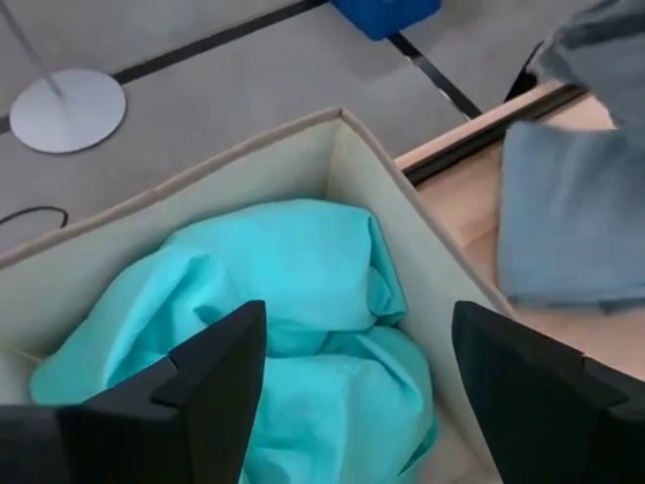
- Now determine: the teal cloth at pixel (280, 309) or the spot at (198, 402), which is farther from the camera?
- The teal cloth at pixel (280, 309)
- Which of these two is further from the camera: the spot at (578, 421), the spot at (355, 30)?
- The spot at (355, 30)
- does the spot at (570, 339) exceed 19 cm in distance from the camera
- Yes
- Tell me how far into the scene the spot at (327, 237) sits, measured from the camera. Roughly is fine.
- 32 cm
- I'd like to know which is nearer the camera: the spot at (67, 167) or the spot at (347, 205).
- The spot at (347, 205)
